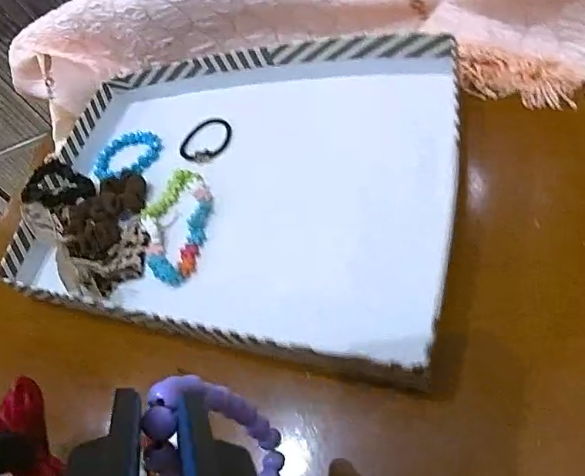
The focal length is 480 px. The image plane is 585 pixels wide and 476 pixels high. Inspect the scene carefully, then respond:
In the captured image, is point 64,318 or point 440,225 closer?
point 440,225

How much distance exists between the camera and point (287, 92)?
0.368 meters

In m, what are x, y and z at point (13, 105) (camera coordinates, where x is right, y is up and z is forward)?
(-0.621, 0.327, 0.924)

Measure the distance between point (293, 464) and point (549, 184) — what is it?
215 millimetres

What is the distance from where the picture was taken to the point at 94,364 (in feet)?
0.955

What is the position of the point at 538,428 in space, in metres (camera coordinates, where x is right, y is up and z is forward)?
(0.122, -0.082, 0.189)

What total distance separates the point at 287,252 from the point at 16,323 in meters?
0.240

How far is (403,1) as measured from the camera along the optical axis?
0.347 m

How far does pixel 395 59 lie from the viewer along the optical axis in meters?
0.325

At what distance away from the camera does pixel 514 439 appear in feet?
0.625

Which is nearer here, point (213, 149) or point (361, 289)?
point (361, 289)

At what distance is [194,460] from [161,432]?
2.9 centimetres

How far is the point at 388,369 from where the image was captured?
0.666ft

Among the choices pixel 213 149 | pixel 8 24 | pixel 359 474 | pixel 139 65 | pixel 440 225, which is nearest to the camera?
pixel 359 474

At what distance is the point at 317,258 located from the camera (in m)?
0.278

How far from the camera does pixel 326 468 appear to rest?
0.210 metres

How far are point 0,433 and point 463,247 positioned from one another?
0.262 metres

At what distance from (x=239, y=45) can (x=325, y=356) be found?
0.305 m

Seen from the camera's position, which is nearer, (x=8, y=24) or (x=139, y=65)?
(x=139, y=65)

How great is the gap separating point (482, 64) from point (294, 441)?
28.8 cm

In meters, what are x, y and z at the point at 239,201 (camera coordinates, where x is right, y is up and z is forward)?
(-0.036, 0.025, 0.324)

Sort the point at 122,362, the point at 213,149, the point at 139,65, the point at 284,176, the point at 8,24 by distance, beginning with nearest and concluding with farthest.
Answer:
the point at 122,362 → the point at 284,176 → the point at 213,149 → the point at 139,65 → the point at 8,24

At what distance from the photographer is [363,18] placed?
36.0 centimetres
